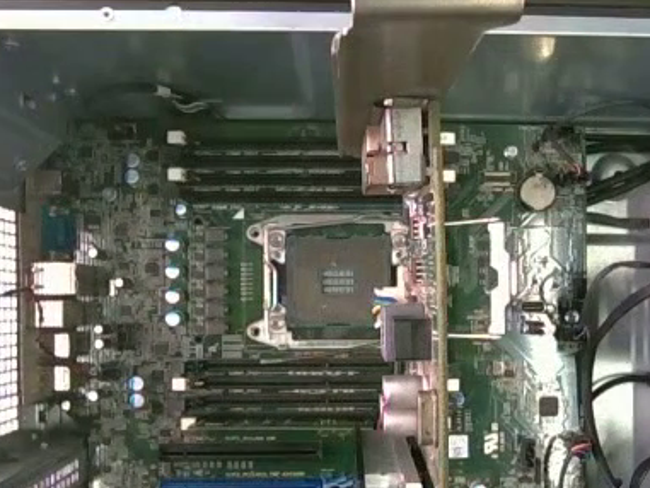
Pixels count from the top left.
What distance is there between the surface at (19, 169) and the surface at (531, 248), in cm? Straight line: 26.7cm.
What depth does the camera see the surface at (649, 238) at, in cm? Approximately 39.2cm.
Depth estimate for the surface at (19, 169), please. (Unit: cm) I'd say 32.7cm.
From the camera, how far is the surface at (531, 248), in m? Looks like 0.377m.
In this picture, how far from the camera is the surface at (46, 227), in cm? It's 37.8cm away.
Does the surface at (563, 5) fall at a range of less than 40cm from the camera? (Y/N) Y
